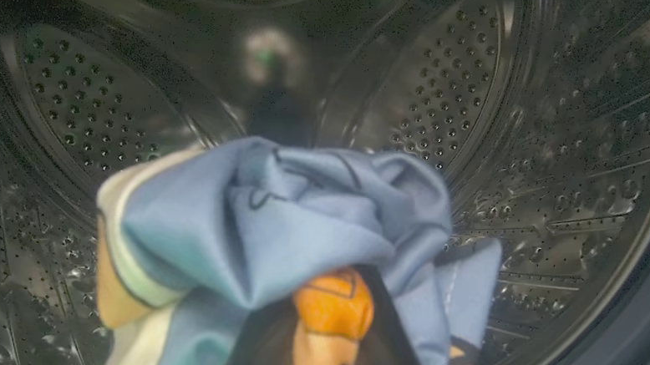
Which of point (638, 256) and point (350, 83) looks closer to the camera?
point (638, 256)

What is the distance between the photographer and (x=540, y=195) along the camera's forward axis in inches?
14.34

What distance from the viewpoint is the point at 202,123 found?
41.0 centimetres

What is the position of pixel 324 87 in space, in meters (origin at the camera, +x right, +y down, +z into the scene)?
(-0.001, -0.092, 0.399)

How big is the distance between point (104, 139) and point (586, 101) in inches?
17.46

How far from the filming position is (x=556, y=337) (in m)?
0.195

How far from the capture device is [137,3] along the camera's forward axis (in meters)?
0.351

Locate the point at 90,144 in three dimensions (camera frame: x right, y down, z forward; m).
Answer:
(-0.237, -0.038, 0.416)

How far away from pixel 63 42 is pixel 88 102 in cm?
5.6

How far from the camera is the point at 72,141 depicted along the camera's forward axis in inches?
16.23

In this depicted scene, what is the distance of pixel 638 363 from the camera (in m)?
0.153

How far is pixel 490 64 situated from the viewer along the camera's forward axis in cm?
41.9

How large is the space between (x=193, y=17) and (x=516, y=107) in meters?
0.324

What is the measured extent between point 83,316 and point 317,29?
32.0 centimetres

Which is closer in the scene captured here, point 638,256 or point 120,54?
point 638,256

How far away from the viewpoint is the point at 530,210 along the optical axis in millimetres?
369

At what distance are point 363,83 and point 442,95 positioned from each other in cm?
9.0

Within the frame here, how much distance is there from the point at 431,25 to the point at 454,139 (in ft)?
0.419

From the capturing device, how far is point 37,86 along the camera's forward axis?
0.385 meters

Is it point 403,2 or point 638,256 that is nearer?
point 638,256

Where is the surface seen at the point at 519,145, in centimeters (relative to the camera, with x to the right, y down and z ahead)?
(19.7, -3.7, 41.1)
